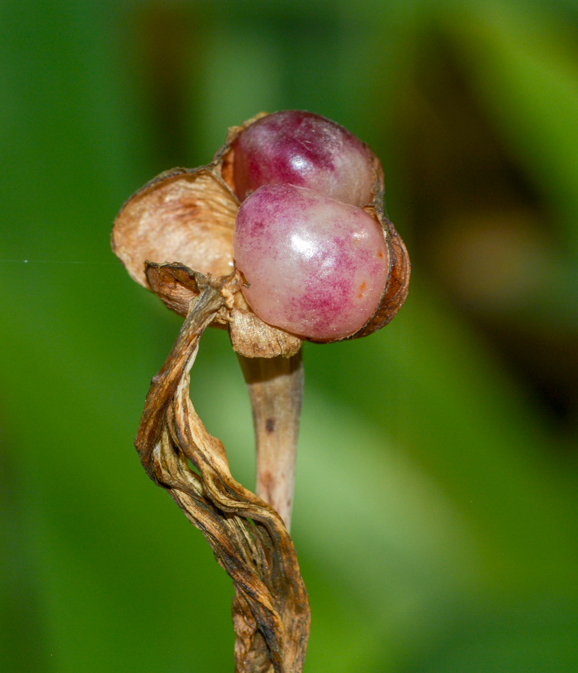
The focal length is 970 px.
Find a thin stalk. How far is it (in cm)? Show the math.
Position in the image: (275, 425)
Opposite edges: (273, 357), (288, 529)
Apparent size = √((288 − 273)² + (529 − 357)²) = 173 px
True size ≈ 1.1 cm
Depth = focal length × true size / apparent size = 970 × 1.1 / 173 = 6.2 cm
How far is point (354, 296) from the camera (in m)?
0.05
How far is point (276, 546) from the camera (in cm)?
5.6
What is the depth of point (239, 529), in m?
0.06
